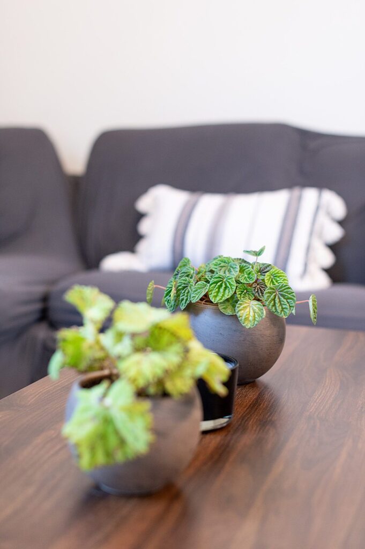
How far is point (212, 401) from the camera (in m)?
0.697
